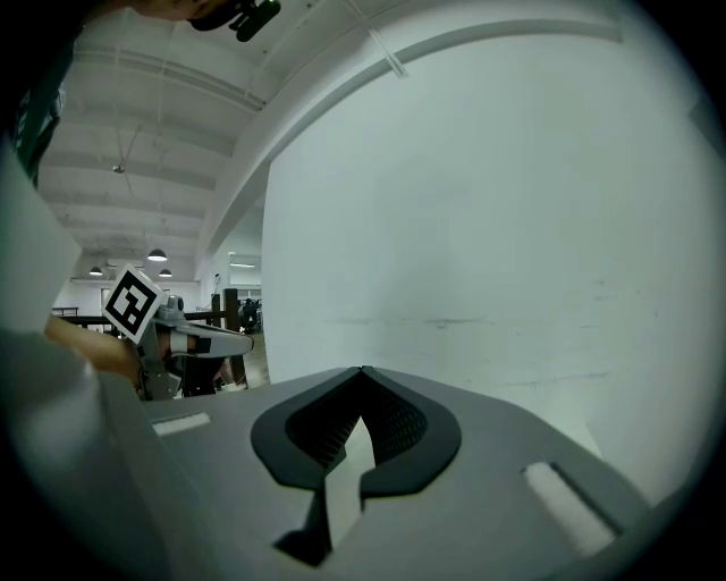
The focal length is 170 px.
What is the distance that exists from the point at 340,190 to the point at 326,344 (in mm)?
572

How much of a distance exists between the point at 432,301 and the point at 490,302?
133mm

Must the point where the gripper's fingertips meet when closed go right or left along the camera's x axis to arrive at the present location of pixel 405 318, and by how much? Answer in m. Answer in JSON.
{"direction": "right", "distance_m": 0.116}

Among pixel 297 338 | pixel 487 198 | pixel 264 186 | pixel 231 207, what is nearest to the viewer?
pixel 487 198

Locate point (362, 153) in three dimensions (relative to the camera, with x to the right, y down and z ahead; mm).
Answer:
(-6, -473, 521)

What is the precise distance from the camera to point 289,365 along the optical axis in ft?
2.492

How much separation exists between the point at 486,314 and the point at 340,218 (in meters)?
0.522

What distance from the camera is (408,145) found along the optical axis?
1.396 ft

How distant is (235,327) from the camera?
163.7 centimetres

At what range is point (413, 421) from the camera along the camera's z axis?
0.063 metres

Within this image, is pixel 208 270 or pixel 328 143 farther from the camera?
pixel 208 270

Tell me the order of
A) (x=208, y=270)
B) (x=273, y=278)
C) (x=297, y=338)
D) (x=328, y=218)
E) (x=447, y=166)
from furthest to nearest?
1. (x=208, y=270)
2. (x=273, y=278)
3. (x=297, y=338)
4. (x=328, y=218)
5. (x=447, y=166)

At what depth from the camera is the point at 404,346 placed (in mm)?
442

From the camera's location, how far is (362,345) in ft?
1.704

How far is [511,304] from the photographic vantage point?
11.85 inches

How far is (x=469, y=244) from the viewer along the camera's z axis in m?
0.353

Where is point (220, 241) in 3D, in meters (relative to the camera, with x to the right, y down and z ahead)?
(-2.340, -0.741, 2.267)

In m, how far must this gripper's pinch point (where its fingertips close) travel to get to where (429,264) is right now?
0.360

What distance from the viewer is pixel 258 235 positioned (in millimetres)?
3908

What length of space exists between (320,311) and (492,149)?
2.402 feet

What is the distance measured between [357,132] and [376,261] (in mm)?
534

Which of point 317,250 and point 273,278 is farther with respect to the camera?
point 273,278

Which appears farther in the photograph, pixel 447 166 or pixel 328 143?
pixel 328 143

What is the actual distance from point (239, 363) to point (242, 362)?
0.029 m

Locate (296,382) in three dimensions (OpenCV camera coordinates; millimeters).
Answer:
(-38, 54, 86)

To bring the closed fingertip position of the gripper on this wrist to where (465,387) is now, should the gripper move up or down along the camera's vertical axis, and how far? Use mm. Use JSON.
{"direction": "down", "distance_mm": 192}

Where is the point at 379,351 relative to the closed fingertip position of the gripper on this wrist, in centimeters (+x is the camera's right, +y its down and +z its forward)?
(5.2, 13.8, 37.9)
